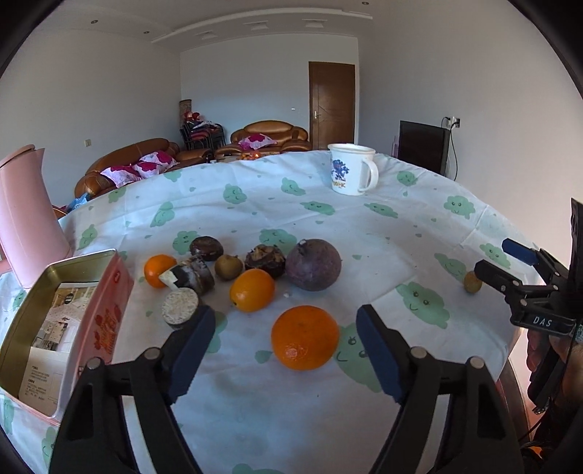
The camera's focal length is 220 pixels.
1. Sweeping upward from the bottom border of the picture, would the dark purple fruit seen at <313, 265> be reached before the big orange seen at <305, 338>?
no
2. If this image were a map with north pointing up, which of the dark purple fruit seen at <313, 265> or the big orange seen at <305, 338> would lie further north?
the dark purple fruit
